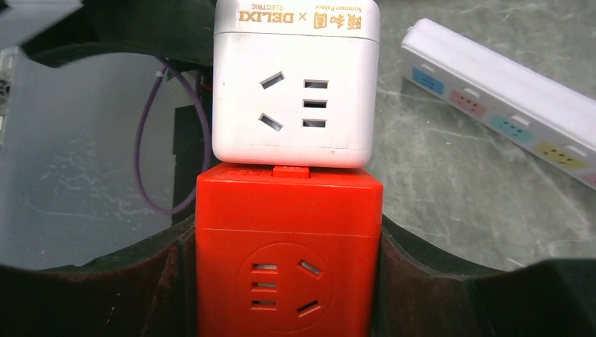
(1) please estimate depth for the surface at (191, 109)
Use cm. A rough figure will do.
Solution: about 41cm
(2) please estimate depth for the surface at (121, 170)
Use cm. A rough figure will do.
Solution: about 43cm
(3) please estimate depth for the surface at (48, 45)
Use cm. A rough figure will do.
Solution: about 17cm
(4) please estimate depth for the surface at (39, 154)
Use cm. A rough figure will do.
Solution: about 50cm
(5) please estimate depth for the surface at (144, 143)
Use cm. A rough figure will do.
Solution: about 43cm
